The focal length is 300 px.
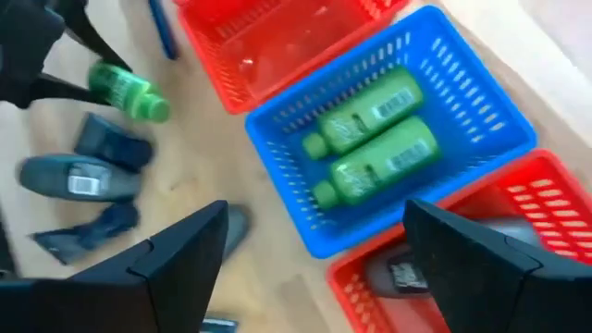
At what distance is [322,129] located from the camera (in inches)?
9.33

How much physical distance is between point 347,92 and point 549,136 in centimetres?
15.5

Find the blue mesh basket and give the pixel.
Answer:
(463, 83)

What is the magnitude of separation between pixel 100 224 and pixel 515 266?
311 millimetres

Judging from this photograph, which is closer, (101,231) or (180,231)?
(180,231)

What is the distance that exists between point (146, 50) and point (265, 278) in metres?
0.265

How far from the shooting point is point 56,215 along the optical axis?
319 mm

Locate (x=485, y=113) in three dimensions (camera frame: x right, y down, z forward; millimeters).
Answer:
(127, -35, 199)

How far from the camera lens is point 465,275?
0.247 ft

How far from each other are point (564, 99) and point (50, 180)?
0.435 metres

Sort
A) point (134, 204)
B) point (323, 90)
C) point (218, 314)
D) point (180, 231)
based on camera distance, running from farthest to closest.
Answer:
point (134, 204), point (218, 314), point (323, 90), point (180, 231)

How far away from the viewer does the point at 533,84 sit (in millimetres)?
230

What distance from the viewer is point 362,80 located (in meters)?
0.239

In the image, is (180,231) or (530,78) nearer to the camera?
(180,231)

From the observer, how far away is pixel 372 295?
230 mm

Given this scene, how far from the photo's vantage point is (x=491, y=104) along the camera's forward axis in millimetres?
191

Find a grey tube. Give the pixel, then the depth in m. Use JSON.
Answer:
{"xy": [410, 273], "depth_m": 0.202}

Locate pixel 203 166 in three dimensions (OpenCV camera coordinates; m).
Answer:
(-0.087, 0.000, 0.286)

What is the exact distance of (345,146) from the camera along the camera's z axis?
232mm
